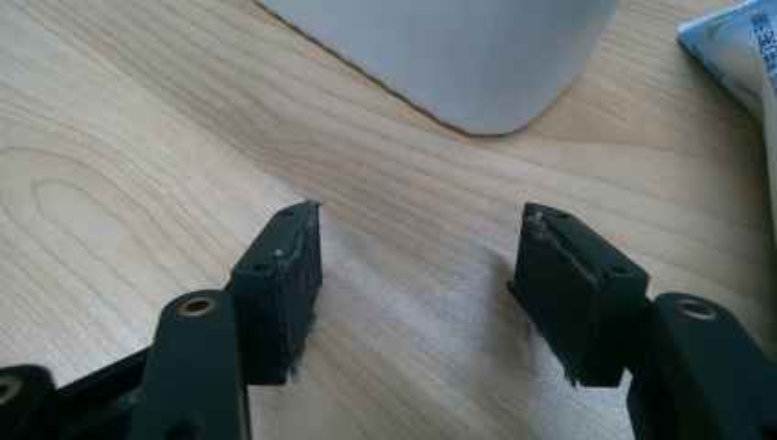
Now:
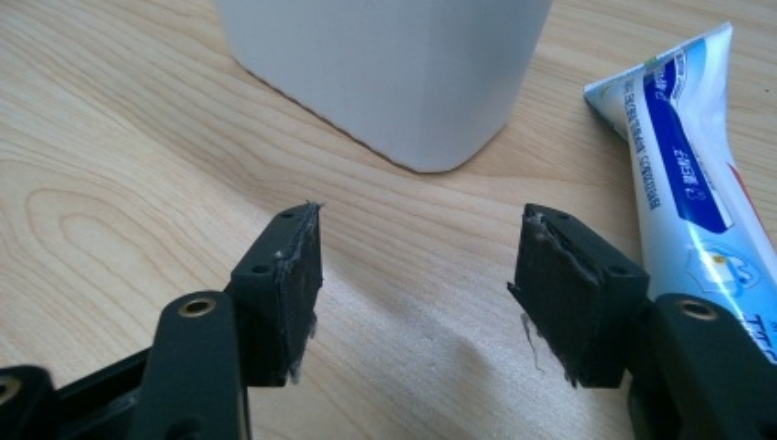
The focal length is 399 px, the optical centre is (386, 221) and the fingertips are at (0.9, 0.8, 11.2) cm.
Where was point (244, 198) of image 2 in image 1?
[253, 164]
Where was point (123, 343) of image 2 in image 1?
[106, 347]
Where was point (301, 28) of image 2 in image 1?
out of view
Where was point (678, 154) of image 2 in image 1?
out of view
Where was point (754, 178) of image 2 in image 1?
out of view
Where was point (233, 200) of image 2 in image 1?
[240, 166]
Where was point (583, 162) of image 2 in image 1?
[679, 124]
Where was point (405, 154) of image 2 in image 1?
[454, 114]
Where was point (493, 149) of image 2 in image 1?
[564, 106]
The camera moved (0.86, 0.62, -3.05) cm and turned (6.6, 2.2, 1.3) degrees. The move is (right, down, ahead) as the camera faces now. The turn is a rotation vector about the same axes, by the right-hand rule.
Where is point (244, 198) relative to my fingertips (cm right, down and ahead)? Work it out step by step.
Same point in image 1: (253, 164)
Lens distortion: small
Without the rotation = (253, 164) rotated by (-6.6, -2.2, -1.3) degrees = (236, 213)
Disparity in y = 213 - 198 = 15 px
Pixels from centre = 213 - 221 = -8 px
Depth = (focal length * move down - pixels from centre * move ahead) / disparity = (399 * 0.62 - (-8) * (-3.05)) / 15 = (247.38 - 24.4) / 15 = 222.98 / 15 = 14.9 cm
Right of the camera = (x - centre x) * depth / focal length = (244 - 386) * 14.9 / 399 = -5.3 cm
Down from the camera = (y - centre y) * depth / focal length = (198 - 221) * 14.9 / 399 = -0.9 cm
From the fingertips = (right, down, depth) - fingertips = (-5.3, -0.9, 14.9) - (0.9, 0.8, 11.2) = (-6.2, -1.7, 3.7) cm
If I closed now, would that point be between the fingertips? no
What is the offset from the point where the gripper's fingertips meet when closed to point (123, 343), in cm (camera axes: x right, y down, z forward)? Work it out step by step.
Same point in image 1: (106, 347)
Lens distortion: small
Without the rotation = (106, 347) rotated by (-6.6, -2.2, -1.3) degrees = (72, 411)
Disparity in y = 411 - 343 = 68 px
Pixels from centre = 411 - 221 = 190 px
Depth = (focal length * move down - pixels from centre * move ahead) / disparity = (399 * 0.62 - 190 * (-3.05)) / 68 = (247.38 - (-579.5)) / 68 = 826.88 / 68 = 12.2 cm
Right of the camera = (x - centre x) * depth / focal length = (123 - 386) * 12.2 / 399 = -8.0 cm
Down from the camera = (y - centre y) * depth / focal length = (343 - 221) * 12.2 / 399 = 3.7 cm
From the fingertips = (right, down, depth) - fingertips = (-8.0, 3.7, 12.2) - (0.9, 0.8, 11.2) = (-8.9, 2.9, 1.0) cm
If I closed now, would that point be between the fingertips? no
